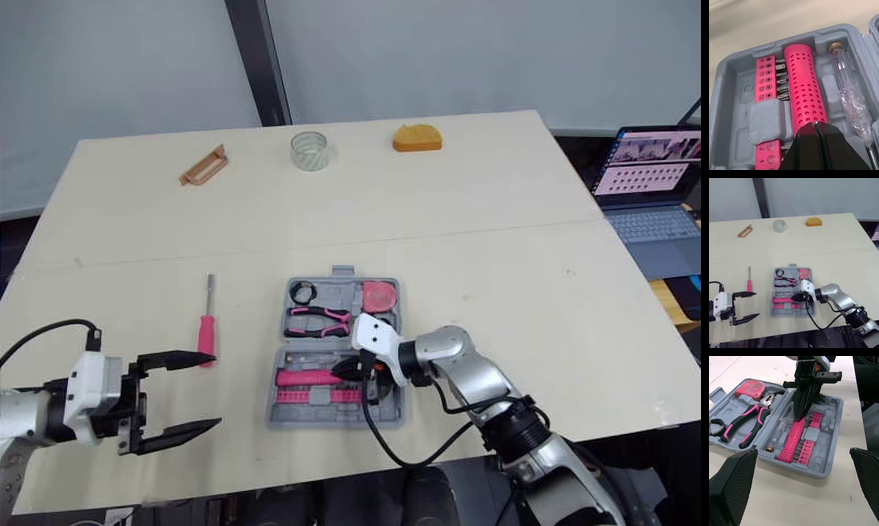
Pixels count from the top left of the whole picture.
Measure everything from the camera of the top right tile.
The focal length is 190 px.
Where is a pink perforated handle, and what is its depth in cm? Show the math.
Position in the image: (803, 80)
Opposite edges: (789, 91), (819, 87)
Size in the image = √((819 − 789)² + (91 − 87)²) = 30 px
True size ≈ 2.1 cm
Depth = focal length × true size / size in the image = 190 × 2.1 / 30 = 13.3 cm
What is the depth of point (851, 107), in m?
0.12
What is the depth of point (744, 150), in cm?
13.3
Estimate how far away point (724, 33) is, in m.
0.23
